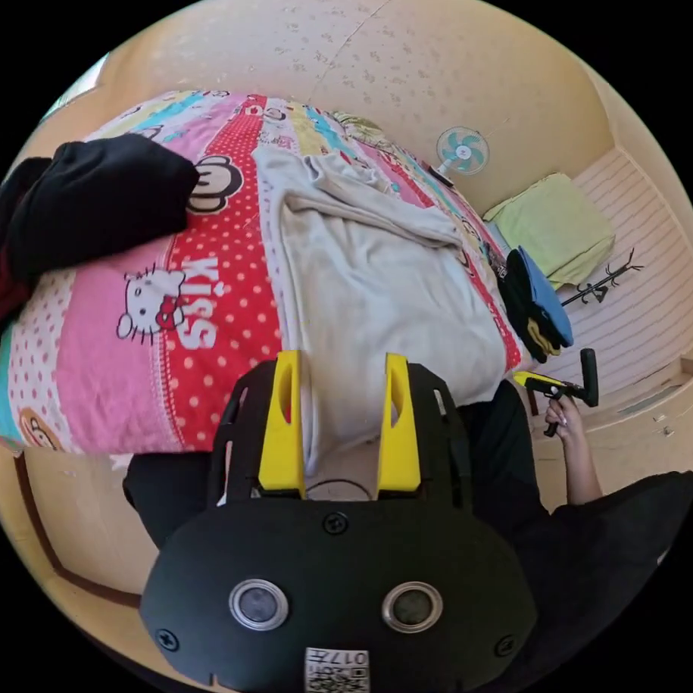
Query: Say the depth of the spot at pixel 289,217. Measure in metres. Leave out the unit.
Result: 0.26
Query: Is the spot at pixel 406,344 nearer to the camera than the cartoon-print bed at 206,304, or the other way round?
Result: cartoon-print bed at 206,304
Query: Please estimate how far the white long sleeve at 373,282 lies from the spot at pixel 190,254. Measure in metres. Leave out the unit.
Result: 0.24
Query: I'd like the distance from the camera to the white long sleeve at 373,282. Measure in metres. Leave out the unit.
Result: 0.30
Query: Give me the range from the camera to the spot at pixel 421,477. Measure in metres. Leave out the unit.
Result: 0.06
Query: What depth would a depth sensor at the camera report for the spot at pixel 190,254? Measure in metres. Leave out the unit.
Result: 0.19
